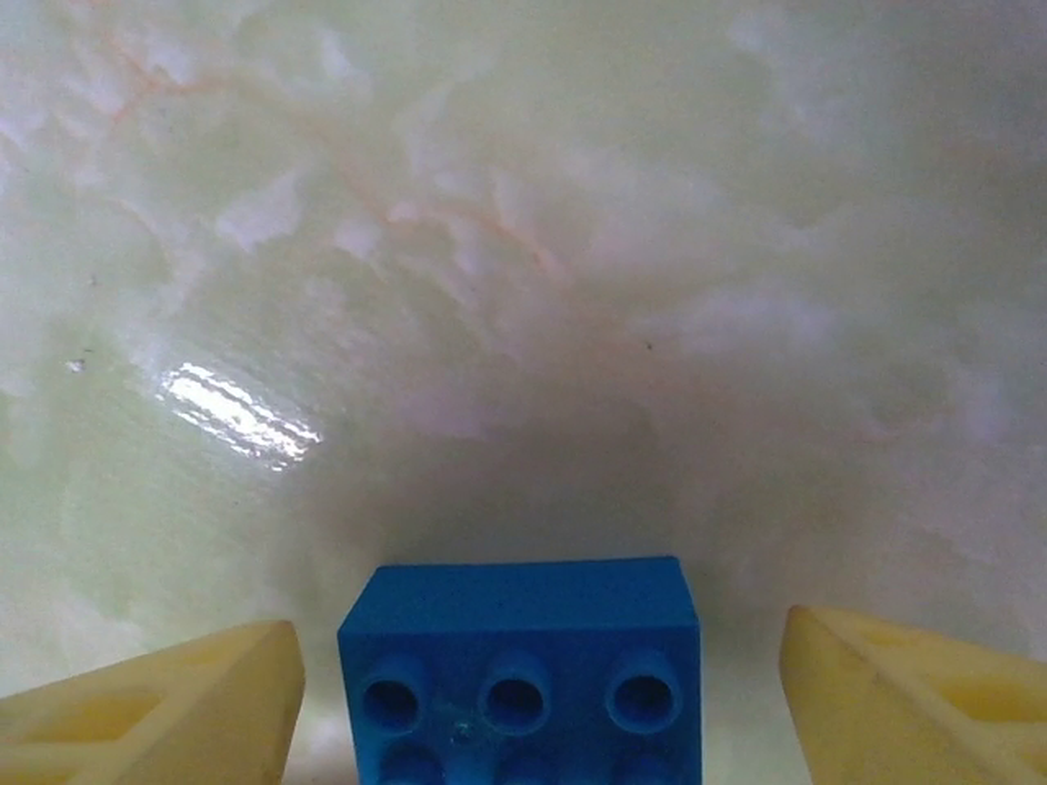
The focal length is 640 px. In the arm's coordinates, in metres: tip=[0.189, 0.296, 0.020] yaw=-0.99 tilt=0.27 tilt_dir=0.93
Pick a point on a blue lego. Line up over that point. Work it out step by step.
Blue lego: at (519, 671)
Going straight down, the gripper lands at: (540, 643)
Error right in the picture ≈ -0.001 m
Error up in the picture ≈ 0.004 m
Picture right, in the arm's axes = (cos(yaw), sin(yaw)) = (cos(-0.99), sin(-0.99)) = (0.549, -0.836)
Picture up, in the arm's axes = (-sin(yaw), cos(yaw)) = (0.836, 0.549)
Move = error right × picture right + error up × picture up = -0.001 × (0.549, -0.836) + 0.004 × (0.836, 0.549) = (0.003, 0.003) m
New position = tip + move = (0.189, 0.296) + (0.003, 0.003) = (0.192, 0.299) m
Length of the move = √(0.003² + 0.003²) = 0.004 m
Lined up already (within 0.02 m)? 0.004 < 0.02, so yes
